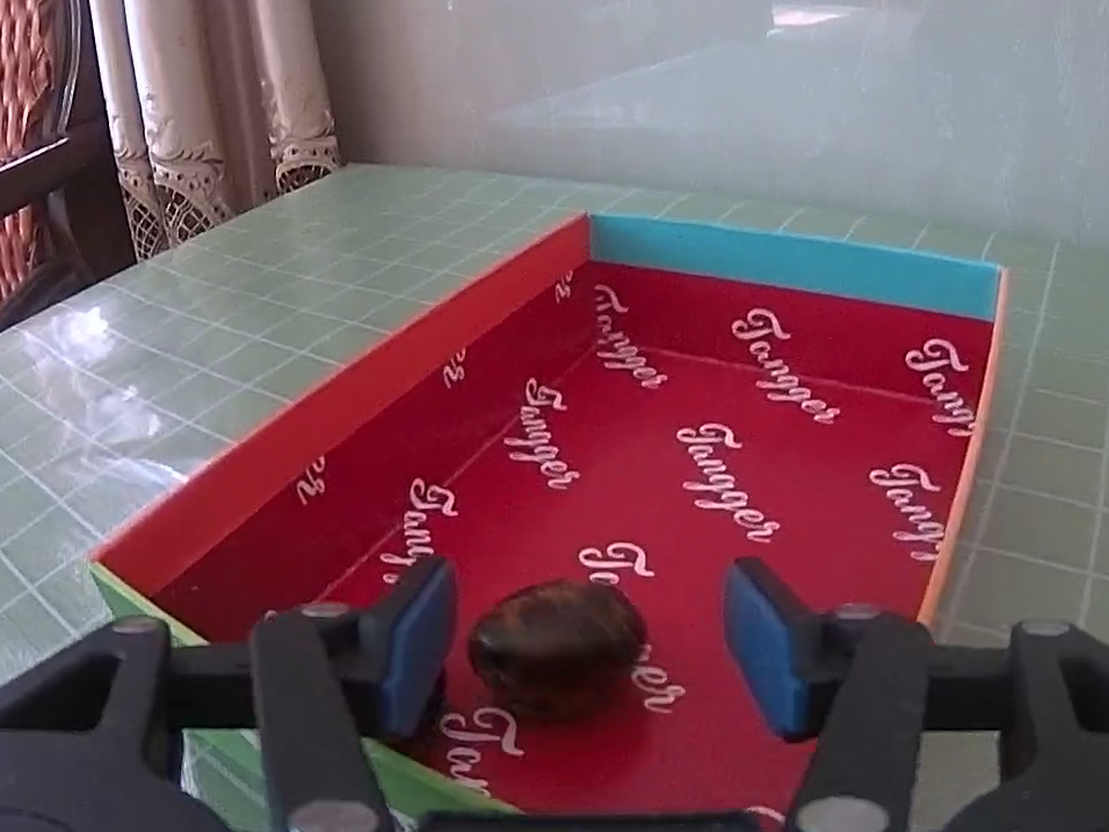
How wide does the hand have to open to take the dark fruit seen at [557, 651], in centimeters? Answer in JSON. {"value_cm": 3.9}
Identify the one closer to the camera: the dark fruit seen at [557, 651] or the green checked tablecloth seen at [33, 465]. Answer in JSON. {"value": "dark fruit"}
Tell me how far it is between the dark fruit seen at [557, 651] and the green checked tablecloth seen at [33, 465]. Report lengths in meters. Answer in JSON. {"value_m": 0.261}
